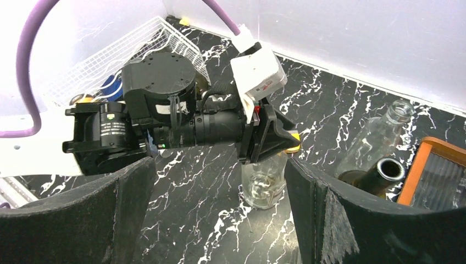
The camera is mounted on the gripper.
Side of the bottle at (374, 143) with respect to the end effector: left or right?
Right.
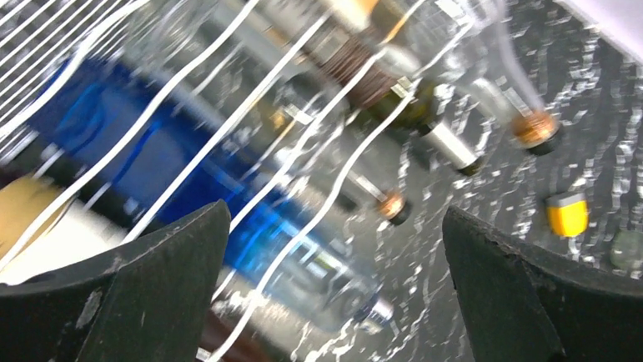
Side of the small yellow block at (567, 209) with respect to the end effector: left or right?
Right.
